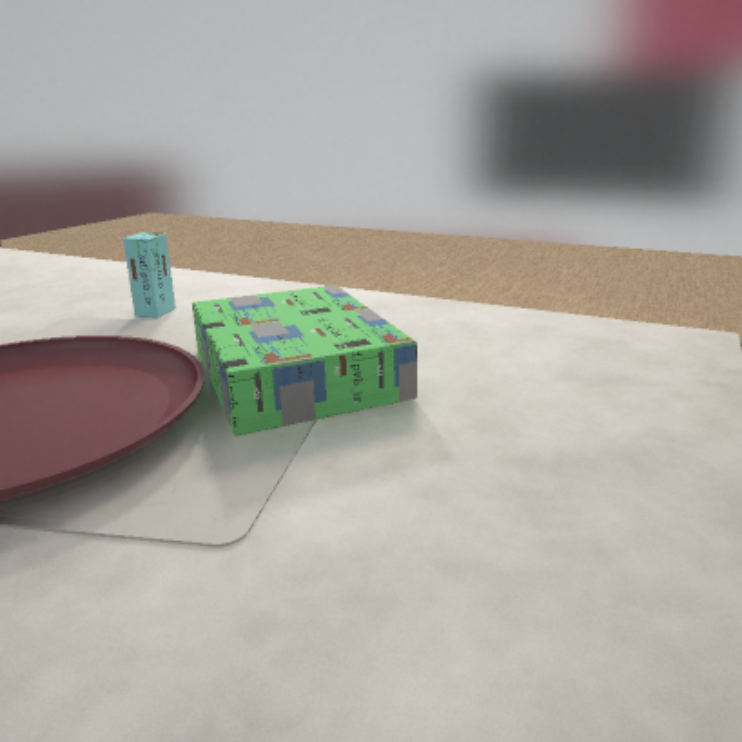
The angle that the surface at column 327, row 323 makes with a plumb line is 90 degrees.
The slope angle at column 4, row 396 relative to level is 0 degrees.
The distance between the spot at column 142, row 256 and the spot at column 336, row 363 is 27.5 cm.
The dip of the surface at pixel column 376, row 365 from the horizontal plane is 90 degrees.
